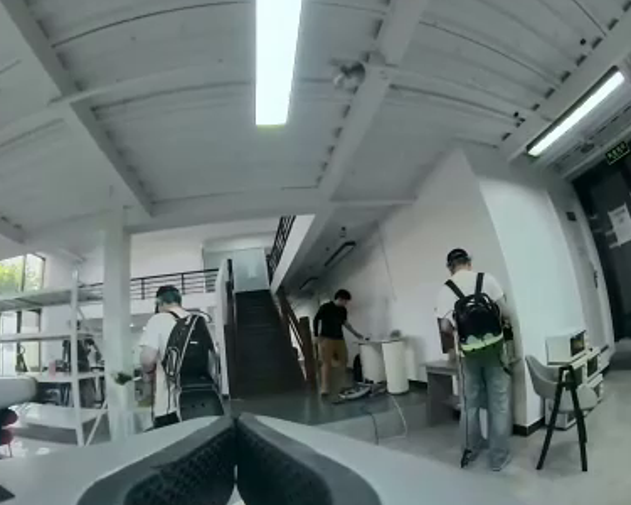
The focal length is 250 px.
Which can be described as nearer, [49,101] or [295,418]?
[49,101]

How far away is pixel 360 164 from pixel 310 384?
3859 millimetres

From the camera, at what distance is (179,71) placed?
1.27 metres

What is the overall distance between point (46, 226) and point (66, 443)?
294.8 cm

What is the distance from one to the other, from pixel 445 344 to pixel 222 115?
3.38 metres

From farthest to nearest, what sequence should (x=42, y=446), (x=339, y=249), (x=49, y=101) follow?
1. (x=339, y=249)
2. (x=42, y=446)
3. (x=49, y=101)

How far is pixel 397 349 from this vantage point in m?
3.60

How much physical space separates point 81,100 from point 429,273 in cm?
416.2

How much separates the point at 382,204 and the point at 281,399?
3392 millimetres

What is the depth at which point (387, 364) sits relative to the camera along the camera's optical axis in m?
3.61

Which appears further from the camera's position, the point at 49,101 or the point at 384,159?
the point at 384,159

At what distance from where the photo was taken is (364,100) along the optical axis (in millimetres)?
2058

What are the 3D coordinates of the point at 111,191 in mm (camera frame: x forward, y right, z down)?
(2274, -2223, -790)

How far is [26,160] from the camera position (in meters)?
1.38

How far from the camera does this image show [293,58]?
4.019ft

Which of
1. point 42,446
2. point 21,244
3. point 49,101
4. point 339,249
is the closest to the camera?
point 49,101

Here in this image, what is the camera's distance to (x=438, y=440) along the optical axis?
91.09 inches

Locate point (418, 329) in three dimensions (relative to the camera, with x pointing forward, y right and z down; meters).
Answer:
(3.773, 1.562, 1.085)

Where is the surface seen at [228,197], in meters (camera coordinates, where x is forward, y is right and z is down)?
(2.999, -1.037, -0.695)

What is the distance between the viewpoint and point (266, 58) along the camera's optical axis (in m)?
1.18

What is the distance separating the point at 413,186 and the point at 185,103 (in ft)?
10.19

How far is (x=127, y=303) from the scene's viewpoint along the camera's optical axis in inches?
91.63
